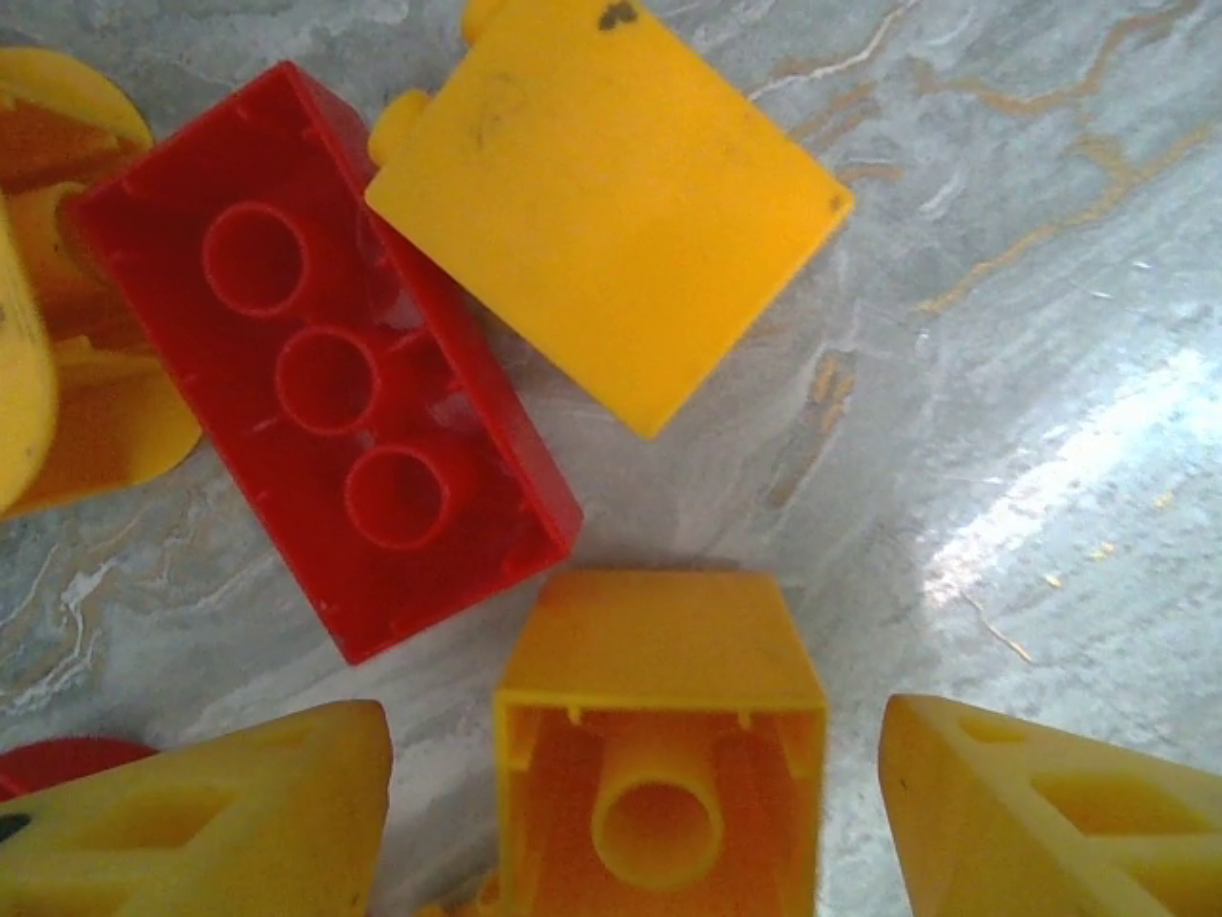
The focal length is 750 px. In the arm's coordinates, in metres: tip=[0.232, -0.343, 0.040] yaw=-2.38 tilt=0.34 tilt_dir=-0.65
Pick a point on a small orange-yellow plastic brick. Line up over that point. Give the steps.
Small orange-yellow plastic brick: pixel (659, 736)
Going straight down, the gripper lands at: (630, 741)
Error right in the image: about 0.004 m
Error up in the image: about 0.009 m
Image right, in the arm's axes = (cos(yaw), sin(yaw)) = (cos(-2.38), sin(-2.38)) = (-0.724, -0.690)
Image up, in the arm's axes = (-sin(yaw), cos(yaw)) = (0.690, -0.724)
Move = error right * image right + error up * image up = 0.004 * (-0.724, -0.690) + 0.009 * (0.690, -0.724) = (0.003, -0.009) m
Goal = tip + move = (0.232, -0.343) + (0.003, -0.009) = (0.235, -0.352) m
Length of the move = sqrt(0.003^2 + (-0.009)^2) = 0.009 m
Lined up before moving (within 0.02 m)? 0.009 < 0.02, so yes
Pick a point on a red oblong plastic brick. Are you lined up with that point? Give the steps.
Red oblong plastic brick: pixel (335, 421)
Going straight down, the gripper lands at: (630, 741)
Error right in the image: about -0.036 m
Error up in the image: about 0.039 m
Image right, in the arm's axes = (cos(yaw), sin(yaw)) = (cos(-2.38), sin(-2.38)) = (-0.724, -0.690)
Image up, in the arm's axes = (-sin(yaw), cos(yaw)) = (0.690, -0.724)
Move = error right * image right + error up * image up = -0.036 * (-0.724, -0.690) + 0.039 * (0.690, -0.724) = (0.053, -0.003) m
Goal = tip + move = (0.232, -0.343) + (0.053, -0.003) = (0.285, -0.346) m
Length of the move = sqrt(0.053^2 + (-0.003)^2) = 0.053 m
Lined up (within 0.02 m)? 0.053 >= 0.02, so no
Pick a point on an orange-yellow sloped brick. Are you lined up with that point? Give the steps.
Orange-yellow sloped brick: pixel (611, 211)
Going straight down, the gripper lands at: (630, 741)
Error right in the image: about -0.001 m
Error up in the image: about 0.060 m
Image right, in the arm's axes = (cos(yaw), sin(yaw)) = (cos(-2.38), sin(-2.38)) = (-0.724, -0.690)
Image up, in the arm's axes = (-sin(yaw), cos(yaw)) = (0.690, -0.724)
Move = error right * image right + error up * image up = -0.001 * (-0.724, -0.690) + 0.060 * (0.690, -0.724) = (0.042, -0.043) m
Goal = tip + move = (0.232, -0.343) + (0.042, -0.043) = (0.274, -0.386) m
Length of the move = sqrt(0.042^2 + (-0.043)^2) = 0.060 m
Lined up (within 0.02 m)? 0.060 >= 0.02, so no
